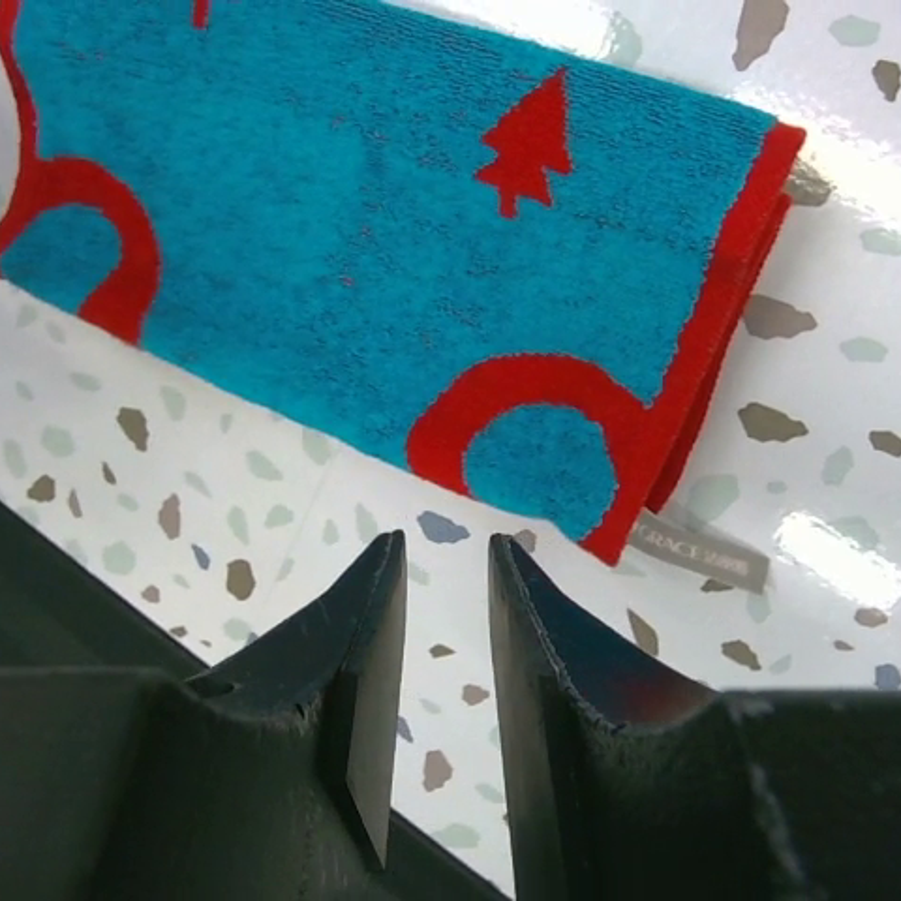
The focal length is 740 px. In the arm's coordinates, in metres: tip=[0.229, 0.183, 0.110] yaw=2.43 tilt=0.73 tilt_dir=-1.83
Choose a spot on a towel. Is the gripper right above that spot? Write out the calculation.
Towel: pixel (464, 248)
Going straight down, the gripper lands at: (541, 469)
Error right in the image: about -0.027 m
Error up in the image: about 0.064 m
Image right, in the arm's axes = (cos(yaw), sin(yaw)) = (cos(2.43), sin(2.43)) = (-0.757, 0.653)
Image up, in the arm's axes = (-sin(yaw), cos(yaw)) = (-0.653, -0.757)
Move = error right * image right + error up * image up = -0.027 * (-0.757, 0.653) + 0.064 * (-0.653, -0.757) = (-0.021, -0.066) m
Target = tip + move = (0.229, 0.183) + (-0.021, -0.066) = (0.208, 0.117) m
Length of the move = sqrt((-0.021)^2 + (-0.066)^2) = 0.069 m
Lined up (within 0.02 m)? 0.069 >= 0.02, so no
